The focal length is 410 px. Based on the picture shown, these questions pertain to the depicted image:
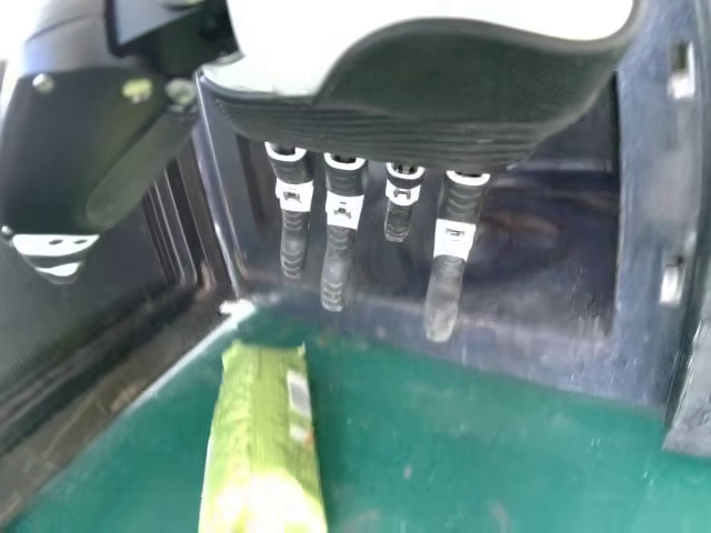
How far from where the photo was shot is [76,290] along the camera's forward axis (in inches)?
10.00

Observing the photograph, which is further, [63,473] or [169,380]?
[169,380]

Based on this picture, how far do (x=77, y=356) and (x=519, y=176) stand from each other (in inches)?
18.38

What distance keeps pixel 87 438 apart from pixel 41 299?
0.103 metres

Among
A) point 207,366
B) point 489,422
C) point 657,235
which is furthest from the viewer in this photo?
point 207,366

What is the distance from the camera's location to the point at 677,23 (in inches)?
4.74

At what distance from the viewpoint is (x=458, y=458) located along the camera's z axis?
8.04 inches

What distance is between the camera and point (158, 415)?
26.2 centimetres

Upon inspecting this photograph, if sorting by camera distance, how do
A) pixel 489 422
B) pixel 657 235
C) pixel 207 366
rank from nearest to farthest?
pixel 657 235 → pixel 489 422 → pixel 207 366

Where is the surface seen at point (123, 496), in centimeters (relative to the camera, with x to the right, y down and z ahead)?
(-16.1, 14.5, 19.9)

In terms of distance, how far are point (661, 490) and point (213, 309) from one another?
1.158 ft

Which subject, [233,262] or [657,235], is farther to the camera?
[233,262]

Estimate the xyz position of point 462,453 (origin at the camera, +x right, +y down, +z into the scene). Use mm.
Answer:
(40, 103, 206)

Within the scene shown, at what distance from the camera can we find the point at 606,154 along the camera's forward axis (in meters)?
0.409

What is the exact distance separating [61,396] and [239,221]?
21.3 cm

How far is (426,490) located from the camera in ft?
0.626

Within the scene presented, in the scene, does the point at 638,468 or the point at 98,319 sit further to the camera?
the point at 98,319

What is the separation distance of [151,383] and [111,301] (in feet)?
0.233

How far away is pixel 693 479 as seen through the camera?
0.153m

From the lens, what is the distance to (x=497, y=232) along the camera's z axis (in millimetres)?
382

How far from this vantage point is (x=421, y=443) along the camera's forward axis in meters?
0.218

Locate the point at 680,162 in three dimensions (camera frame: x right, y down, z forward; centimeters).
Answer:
(12.0, -4.0, 14.3)
